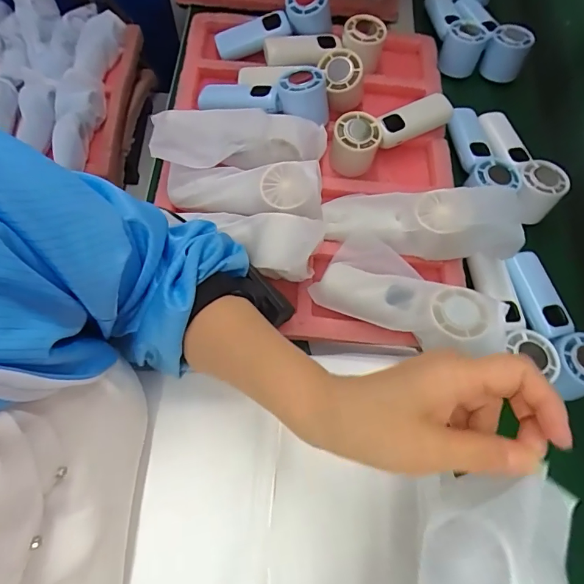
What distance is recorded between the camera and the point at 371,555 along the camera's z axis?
1.070ft

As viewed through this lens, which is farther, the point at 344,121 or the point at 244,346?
the point at 344,121

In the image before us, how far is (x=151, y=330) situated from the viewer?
1.004 ft

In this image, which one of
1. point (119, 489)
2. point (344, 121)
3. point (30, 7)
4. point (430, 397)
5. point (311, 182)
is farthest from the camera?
point (30, 7)

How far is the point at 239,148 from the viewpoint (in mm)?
418

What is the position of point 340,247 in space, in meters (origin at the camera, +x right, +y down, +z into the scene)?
(0.052, -0.049, 0.439)

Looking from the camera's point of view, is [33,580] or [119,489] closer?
[33,580]

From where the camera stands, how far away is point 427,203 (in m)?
0.412

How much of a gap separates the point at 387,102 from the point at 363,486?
46.2cm

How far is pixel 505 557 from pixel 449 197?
0.979ft

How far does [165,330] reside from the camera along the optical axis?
303mm

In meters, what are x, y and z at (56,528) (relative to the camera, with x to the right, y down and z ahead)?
(-0.134, 0.133, 0.252)

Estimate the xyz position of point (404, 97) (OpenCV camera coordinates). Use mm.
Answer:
(152, -264, 529)

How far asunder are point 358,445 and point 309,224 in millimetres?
208

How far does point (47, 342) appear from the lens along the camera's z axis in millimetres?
219

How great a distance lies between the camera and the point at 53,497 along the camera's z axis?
0.818 ft

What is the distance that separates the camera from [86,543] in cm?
27.2

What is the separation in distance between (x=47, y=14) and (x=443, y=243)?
2.570 feet

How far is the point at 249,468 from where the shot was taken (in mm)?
357

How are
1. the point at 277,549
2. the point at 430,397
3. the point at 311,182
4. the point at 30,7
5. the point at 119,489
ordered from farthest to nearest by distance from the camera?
the point at 30,7 > the point at 311,182 > the point at 277,549 > the point at 119,489 > the point at 430,397

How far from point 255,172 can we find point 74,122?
0.437 m

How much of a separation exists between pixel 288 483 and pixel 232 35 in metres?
0.521

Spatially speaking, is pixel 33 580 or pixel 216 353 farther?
pixel 216 353
